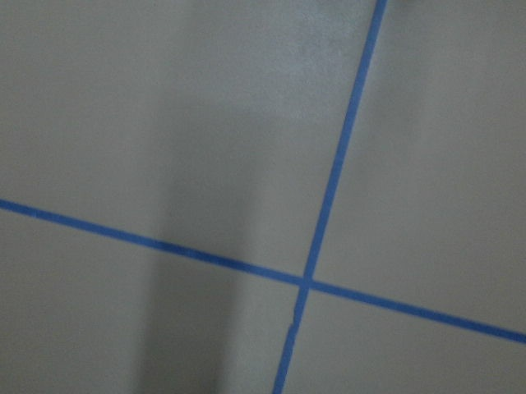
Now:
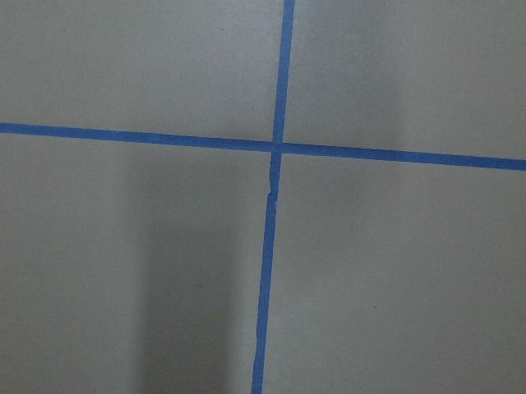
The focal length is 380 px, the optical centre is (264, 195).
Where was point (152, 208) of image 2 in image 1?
[178, 318]
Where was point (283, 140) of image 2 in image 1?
[314, 277]
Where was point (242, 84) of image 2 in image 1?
[284, 217]
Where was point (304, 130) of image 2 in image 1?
[334, 272]
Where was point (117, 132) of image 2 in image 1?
[157, 241]
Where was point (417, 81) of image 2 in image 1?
[448, 245]
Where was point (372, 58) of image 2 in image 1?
[410, 216]
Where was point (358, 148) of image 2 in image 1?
[383, 297]
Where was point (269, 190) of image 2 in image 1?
[292, 322]
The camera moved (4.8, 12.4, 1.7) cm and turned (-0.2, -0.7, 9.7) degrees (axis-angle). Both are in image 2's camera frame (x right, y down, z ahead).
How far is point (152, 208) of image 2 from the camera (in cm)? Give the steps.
Match in image 1: (178, 318)
Lens distortion: small
Without the rotation = (178, 318) rotated by (0.2, 0.7, -9.7) degrees = (205, 329)
Disparity in y = 329 − 208 = 121 px
Pixels from centre = 329 − 195 = 134 px
Depth = (focal length × move down − pixels from centre × move ahead) / disparity = (380 × 12.4 − 134 × 1.7) / 121 = (4712 − 227.8) / 121 = 4484.2 / 121 = 37.1 cm
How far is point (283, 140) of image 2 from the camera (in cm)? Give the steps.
Match in image 1: (314, 277)
Lens distortion: small
Without the rotation = (314, 277) rotated by (0.2, 0.7, -9.7) degrees = (332, 266)
Disparity in y = 266 − 140 = 126 px
Pixels from centre = 266 − 195 = 71 px
Depth = (focal length × move down − pixels from centre × move ahead) / disparity = (380 × 12.4 − 71 × 1.7) / 126 = (4712 − 120.7) / 126 = 4591.3 / 126 = 36.4 cm
